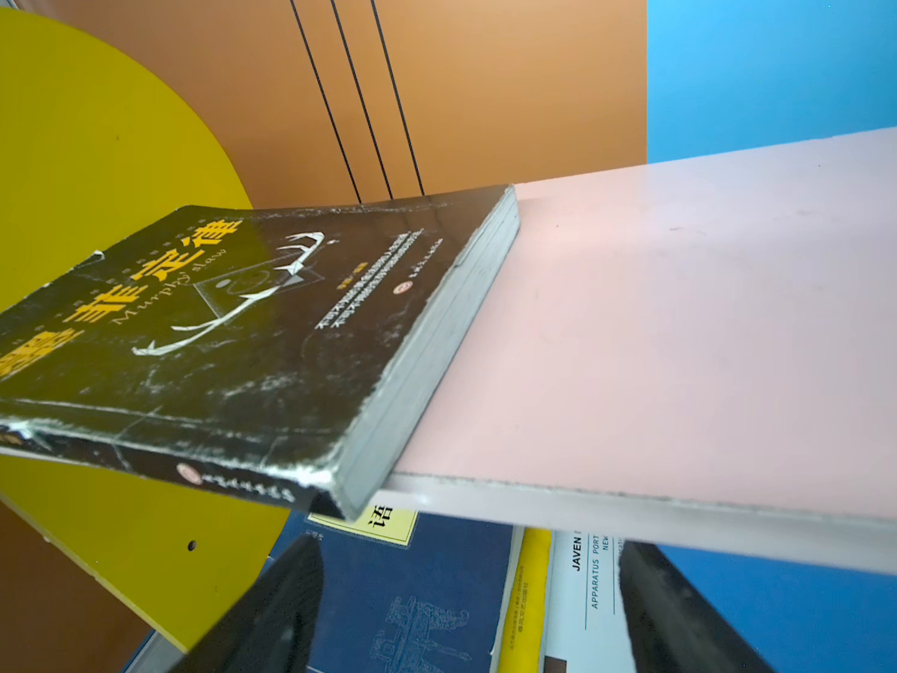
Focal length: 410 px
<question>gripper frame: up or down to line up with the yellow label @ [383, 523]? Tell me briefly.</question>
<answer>Move down.</answer>
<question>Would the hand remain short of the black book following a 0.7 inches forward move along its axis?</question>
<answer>yep</answer>
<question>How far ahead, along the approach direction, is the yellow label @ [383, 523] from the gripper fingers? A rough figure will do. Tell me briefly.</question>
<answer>6 inches along the approach axis.</answer>
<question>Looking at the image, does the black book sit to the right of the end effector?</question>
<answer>nope</answer>
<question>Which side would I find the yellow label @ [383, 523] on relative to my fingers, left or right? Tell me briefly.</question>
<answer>left</answer>
